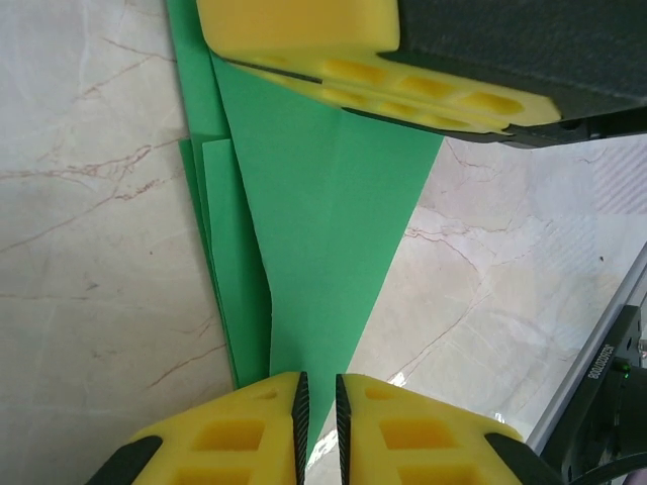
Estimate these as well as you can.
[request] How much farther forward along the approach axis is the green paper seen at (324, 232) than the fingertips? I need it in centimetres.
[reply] 2.1 cm
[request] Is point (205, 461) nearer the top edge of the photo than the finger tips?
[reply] No
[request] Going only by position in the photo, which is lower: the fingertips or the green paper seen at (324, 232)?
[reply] The fingertips
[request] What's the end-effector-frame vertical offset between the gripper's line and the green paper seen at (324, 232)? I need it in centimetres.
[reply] Up by 3.2 cm
